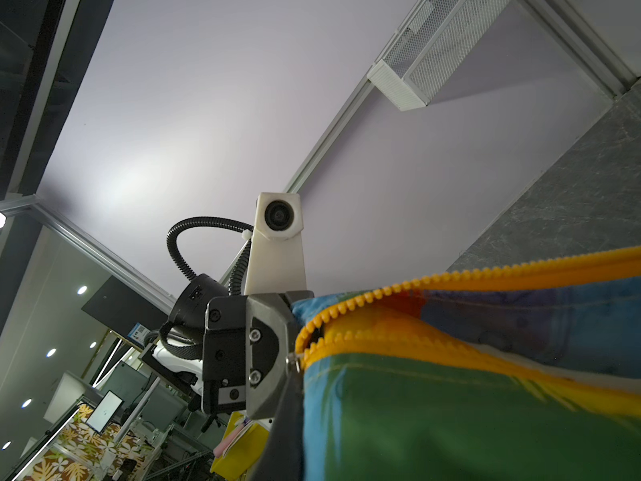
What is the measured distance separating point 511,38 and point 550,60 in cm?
8.7

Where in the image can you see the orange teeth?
[458,275]

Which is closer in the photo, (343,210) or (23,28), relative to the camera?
(343,210)

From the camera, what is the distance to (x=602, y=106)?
1.831ft

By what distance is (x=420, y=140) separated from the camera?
1.957ft

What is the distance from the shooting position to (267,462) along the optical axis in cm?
5.9

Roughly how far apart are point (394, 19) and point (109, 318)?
1.047 meters

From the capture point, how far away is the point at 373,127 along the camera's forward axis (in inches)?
23.31

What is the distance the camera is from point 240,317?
18.0 cm

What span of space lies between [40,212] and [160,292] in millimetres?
356

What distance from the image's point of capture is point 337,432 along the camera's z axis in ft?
0.208

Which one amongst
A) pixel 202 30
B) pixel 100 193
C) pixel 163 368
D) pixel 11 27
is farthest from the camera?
pixel 11 27

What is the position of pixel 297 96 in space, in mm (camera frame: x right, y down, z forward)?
(-52, -294, 578)

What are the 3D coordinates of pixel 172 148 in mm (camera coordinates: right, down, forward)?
(-356, -209, 622)

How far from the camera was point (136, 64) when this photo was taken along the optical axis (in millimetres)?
569

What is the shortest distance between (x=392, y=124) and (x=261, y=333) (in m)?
0.547

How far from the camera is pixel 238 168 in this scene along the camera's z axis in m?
0.630

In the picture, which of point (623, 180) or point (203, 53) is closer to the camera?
point (623, 180)
